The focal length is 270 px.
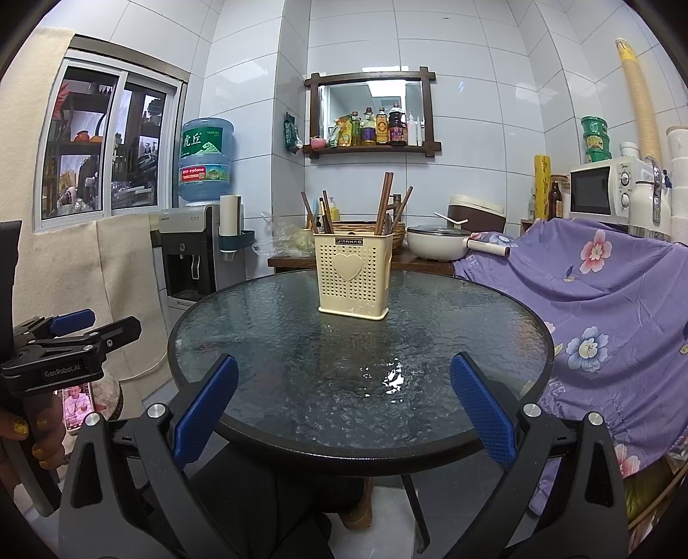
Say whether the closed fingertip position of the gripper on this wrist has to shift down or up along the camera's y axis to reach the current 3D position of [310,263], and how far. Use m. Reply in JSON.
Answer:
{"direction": "up", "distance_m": 0.097}

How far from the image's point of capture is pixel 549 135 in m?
1.00

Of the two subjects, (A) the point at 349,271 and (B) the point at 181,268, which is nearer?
(A) the point at 349,271

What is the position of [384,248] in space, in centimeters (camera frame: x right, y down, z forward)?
(7.1, -5.2, 45.3)

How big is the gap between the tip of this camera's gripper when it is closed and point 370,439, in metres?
0.14

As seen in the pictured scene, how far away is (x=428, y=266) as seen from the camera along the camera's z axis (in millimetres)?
989

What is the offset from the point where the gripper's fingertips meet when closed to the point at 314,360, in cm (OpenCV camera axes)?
(-4.2, 7.8, 22.7)

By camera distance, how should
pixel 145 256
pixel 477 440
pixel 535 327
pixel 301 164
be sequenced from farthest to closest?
pixel 301 164 > pixel 145 256 > pixel 535 327 > pixel 477 440

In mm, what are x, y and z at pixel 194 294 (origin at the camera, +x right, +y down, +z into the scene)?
(-674, 74, 1066)

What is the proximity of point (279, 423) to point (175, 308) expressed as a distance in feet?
3.64

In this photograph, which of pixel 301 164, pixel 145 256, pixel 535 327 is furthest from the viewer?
pixel 301 164

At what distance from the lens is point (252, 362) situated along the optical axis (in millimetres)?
343

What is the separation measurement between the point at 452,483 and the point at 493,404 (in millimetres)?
814

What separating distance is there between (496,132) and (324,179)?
1049mm

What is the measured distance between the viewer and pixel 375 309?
0.48 metres

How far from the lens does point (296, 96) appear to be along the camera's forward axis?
124.2 cm

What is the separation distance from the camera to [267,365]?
13.33 inches

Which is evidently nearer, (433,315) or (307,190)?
(433,315)

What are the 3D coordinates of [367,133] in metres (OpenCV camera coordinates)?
(0.131, -0.764, 1.256)

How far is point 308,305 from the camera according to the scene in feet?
1.86

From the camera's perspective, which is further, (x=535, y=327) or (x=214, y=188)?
(x=214, y=188)

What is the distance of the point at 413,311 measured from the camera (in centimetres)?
53.3

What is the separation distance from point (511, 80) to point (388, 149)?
38.30 inches

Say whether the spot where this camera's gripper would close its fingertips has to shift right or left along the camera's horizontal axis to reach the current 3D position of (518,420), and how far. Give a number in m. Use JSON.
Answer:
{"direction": "right", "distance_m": 0.055}

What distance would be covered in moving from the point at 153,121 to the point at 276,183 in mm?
793

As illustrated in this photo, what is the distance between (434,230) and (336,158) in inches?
29.95

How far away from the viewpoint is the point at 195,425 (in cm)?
6.6
